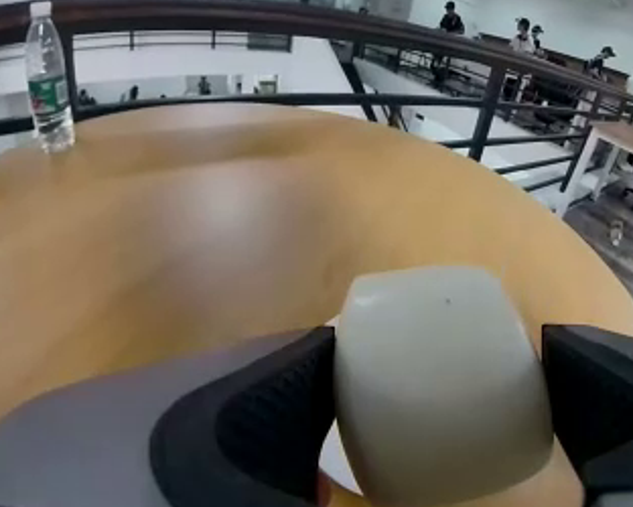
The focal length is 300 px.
3D distance between point (352,272) and point (461,220): 17.9 cm.
point (402,84) distance from viewpoint: 427.6 cm.
point (461,220) camera range: 37.5 cm.
direct distance point (155,240)–point (402,84): 497.0 cm.
